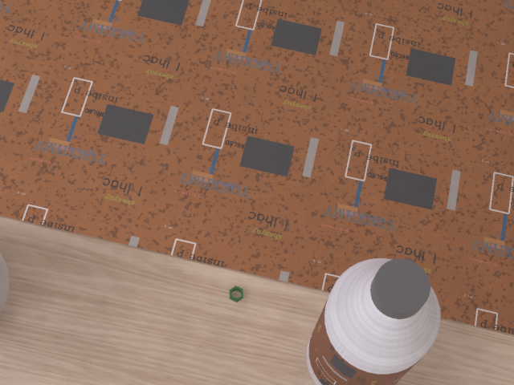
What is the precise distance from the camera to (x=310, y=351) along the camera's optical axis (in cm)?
59.9

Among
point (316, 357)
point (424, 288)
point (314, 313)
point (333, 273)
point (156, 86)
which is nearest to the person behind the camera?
point (424, 288)

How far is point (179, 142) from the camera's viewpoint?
149.9 centimetres

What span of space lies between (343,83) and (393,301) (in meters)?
1.128

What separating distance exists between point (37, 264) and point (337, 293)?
24.0 centimetres

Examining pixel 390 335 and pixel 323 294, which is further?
pixel 323 294

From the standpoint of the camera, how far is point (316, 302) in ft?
2.095

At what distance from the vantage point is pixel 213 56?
5.155ft

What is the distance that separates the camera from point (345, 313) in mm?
503

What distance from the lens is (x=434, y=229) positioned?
1.461 m

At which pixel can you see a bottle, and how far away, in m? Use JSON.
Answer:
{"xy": [374, 324], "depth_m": 0.489}

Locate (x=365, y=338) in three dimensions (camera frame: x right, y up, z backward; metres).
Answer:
(0.061, -0.082, -0.496)

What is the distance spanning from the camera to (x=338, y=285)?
519 mm

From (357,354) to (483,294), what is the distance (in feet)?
3.179

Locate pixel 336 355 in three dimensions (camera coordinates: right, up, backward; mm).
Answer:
(47, -98, -530)

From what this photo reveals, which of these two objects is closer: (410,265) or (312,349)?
(410,265)

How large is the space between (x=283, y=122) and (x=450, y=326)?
92.0cm

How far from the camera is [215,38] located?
1.587 metres
